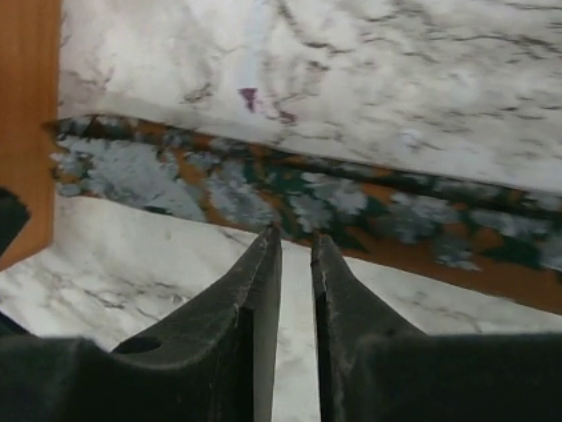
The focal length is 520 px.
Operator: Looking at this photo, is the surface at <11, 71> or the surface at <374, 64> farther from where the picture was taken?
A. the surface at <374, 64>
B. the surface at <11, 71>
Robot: B
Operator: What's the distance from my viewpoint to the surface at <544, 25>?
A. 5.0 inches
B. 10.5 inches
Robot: A
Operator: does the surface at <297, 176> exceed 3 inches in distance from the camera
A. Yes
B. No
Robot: A
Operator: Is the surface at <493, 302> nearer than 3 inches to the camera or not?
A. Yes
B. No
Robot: B
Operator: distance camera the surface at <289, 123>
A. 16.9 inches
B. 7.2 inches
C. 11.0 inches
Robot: B
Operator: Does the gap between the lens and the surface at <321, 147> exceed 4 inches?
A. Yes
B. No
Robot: A
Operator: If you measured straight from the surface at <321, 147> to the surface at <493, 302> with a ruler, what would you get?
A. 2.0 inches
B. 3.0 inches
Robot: B
